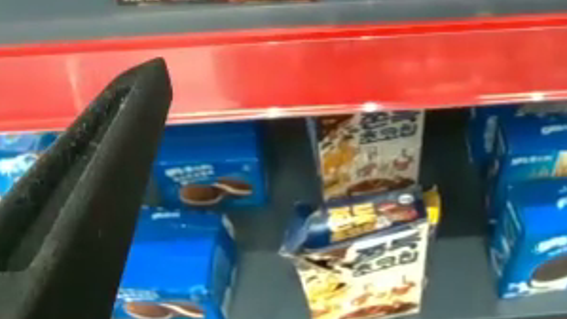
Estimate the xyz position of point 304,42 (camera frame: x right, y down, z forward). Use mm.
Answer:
(9, -49, 257)

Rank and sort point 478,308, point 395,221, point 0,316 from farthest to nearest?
point 478,308 → point 395,221 → point 0,316

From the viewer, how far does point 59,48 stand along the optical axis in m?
0.267

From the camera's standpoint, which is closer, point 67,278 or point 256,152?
point 67,278

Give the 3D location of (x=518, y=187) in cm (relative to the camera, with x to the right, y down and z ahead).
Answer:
(20.6, 2.5, 53.0)

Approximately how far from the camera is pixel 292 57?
26.1 centimetres

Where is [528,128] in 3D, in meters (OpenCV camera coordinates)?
(0.228, -0.029, 0.559)

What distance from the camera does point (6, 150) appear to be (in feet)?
2.105

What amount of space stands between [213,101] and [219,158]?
13.94 inches

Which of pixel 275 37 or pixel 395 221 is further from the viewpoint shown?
pixel 395 221

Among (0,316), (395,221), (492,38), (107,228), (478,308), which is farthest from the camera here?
(478,308)

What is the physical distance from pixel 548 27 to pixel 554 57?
1.5 cm

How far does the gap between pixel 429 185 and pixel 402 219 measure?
0.197 metres

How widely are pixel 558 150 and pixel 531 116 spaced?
0.043 m

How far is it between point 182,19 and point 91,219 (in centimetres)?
18.2

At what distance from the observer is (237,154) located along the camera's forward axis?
0.625m

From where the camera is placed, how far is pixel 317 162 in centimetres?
61.7

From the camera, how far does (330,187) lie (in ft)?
2.127

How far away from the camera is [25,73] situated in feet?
0.896

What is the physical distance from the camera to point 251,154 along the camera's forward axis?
24.55 inches

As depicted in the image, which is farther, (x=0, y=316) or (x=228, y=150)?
(x=228, y=150)

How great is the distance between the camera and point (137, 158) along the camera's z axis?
0.374 ft

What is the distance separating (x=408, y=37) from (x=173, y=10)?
0.328 ft
